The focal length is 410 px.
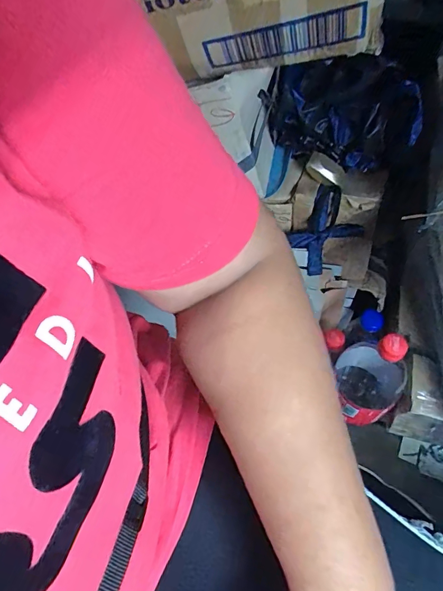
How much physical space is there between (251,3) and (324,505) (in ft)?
1.351

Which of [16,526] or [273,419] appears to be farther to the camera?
[273,419]

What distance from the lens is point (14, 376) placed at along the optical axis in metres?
0.118

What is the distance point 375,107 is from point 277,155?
0.145m

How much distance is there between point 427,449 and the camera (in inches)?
27.10

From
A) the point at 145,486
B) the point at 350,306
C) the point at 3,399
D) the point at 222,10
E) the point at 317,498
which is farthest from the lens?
the point at 350,306

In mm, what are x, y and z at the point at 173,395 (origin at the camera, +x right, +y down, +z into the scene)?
(-36, 74, 302)

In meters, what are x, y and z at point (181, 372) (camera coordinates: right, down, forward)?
(-0.032, 0.062, 0.323)

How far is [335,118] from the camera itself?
19.68 inches

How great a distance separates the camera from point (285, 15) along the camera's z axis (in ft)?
1.234

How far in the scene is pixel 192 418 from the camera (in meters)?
0.295

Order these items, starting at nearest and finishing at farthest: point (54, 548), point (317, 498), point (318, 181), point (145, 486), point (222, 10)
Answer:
point (54, 548)
point (317, 498)
point (145, 486)
point (222, 10)
point (318, 181)

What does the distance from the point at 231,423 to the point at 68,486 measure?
0.341 ft

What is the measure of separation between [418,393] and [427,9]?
584 mm

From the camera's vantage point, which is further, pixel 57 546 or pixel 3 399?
pixel 57 546

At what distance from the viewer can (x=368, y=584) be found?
0.188 m

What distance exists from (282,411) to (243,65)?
0.380 m

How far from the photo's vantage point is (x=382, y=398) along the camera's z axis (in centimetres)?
62.4

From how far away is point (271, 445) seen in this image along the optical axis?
20.7cm

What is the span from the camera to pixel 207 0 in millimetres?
366

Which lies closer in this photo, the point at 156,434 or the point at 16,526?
the point at 16,526

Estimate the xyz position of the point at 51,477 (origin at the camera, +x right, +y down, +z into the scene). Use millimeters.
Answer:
(-54, 58, 130)

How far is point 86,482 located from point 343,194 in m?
0.465
